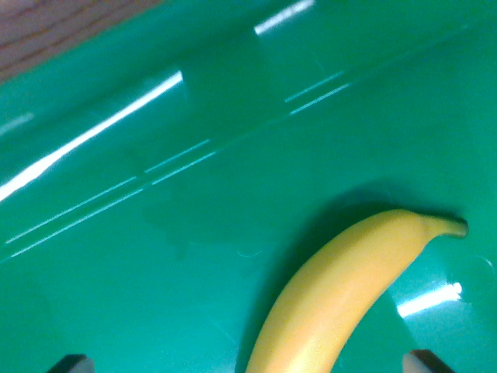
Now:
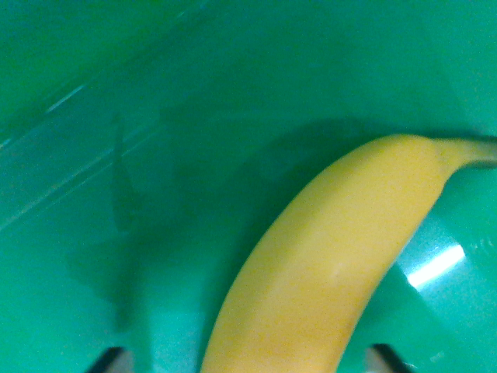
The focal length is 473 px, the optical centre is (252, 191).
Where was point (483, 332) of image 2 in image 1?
[441, 349]
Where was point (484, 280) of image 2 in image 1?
[446, 314]
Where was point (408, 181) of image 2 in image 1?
[401, 243]
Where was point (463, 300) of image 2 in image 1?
[430, 325]
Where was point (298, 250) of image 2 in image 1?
[327, 276]
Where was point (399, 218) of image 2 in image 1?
[392, 265]
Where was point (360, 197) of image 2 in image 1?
[369, 249]
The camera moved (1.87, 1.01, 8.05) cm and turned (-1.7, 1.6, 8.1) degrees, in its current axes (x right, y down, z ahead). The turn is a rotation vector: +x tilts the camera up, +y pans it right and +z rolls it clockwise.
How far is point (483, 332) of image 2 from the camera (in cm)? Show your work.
In image 1: (441, 349)
Lens distortion: small
With the camera's turn undone = (441, 349) rotated by (1.7, -1.6, -8.1) degrees = (443, 305)
Disparity in x = 443 - 483 = -40 px
Pixels from centre = 443 - 252 = 191 px
Depth = (focal length * move right - pixels from centre * move ahead) / disparity = (473 * 1.87 - 191 * 8.05) / (-40) = (884.51 - 1537.55) / (-40) = -653.04 / (-40) = 16.3 cm
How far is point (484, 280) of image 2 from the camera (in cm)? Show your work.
In image 1: (446, 314)
Lens distortion: small
With the camera's turn undone = (446, 314) rotated by (1.7, -1.6, -8.1) degrees = (444, 271)
Disparity in x = 444 - 484 = -40 px
Pixels from centre = 444 - 252 = 192 px
Depth = (focal length * move right - pixels from centre * move ahead) / disparity = (473 * 1.87 - 192 * 8.05) / (-40) = (884.51 - 1545.6) / (-40) = -661.09 / (-40) = 16.5 cm
